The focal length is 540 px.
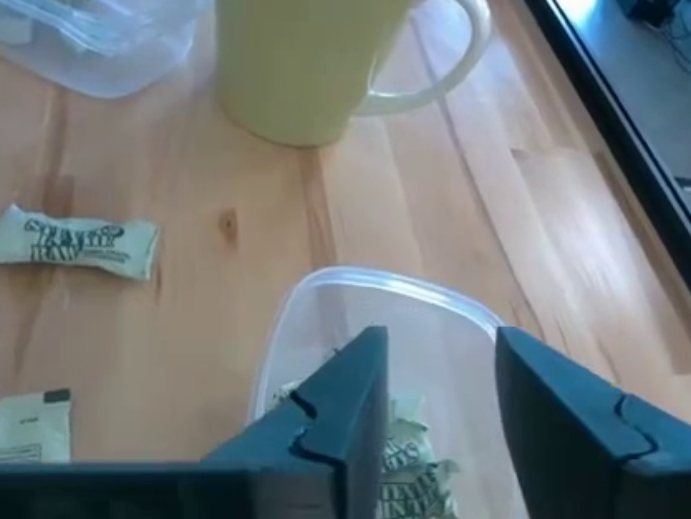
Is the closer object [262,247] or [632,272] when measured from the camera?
[262,247]

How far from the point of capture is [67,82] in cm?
26.4

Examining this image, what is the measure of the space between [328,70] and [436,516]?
0.190 metres

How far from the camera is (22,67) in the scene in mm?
263

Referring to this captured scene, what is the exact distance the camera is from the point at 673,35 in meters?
2.978

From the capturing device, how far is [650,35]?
291.2 centimetres

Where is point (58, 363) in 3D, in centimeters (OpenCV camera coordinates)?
(-9.5, 3.5, 19.1)

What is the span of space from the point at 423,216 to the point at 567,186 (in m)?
0.118

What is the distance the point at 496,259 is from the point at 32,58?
9.57 inches

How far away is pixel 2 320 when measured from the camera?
0.194 metres

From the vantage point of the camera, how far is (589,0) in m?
2.931

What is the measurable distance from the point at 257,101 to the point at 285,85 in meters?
0.018

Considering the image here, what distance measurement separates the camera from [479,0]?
228 millimetres

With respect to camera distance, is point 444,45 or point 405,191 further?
point 444,45

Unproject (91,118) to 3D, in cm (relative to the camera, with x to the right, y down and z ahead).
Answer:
(-11.4, -6.4, 25.8)

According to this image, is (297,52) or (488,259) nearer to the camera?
(297,52)

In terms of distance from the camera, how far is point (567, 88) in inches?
16.33
